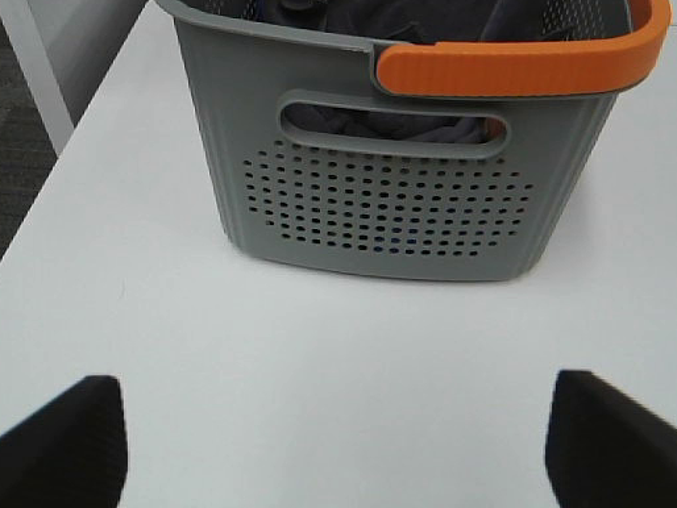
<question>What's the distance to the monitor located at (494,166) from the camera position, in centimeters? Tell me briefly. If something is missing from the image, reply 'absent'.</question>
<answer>absent</answer>
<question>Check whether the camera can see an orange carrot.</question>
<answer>no</answer>
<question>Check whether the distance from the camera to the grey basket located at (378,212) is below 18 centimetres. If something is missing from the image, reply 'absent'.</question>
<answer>no</answer>
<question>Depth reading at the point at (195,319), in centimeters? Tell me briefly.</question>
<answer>Measured from the camera, the point at (195,319) is 42.6 centimetres away.</answer>
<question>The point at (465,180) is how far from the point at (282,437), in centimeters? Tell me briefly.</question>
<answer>As the crow flies, the point at (282,437) to the point at (465,180) is 18.0 centimetres.</answer>
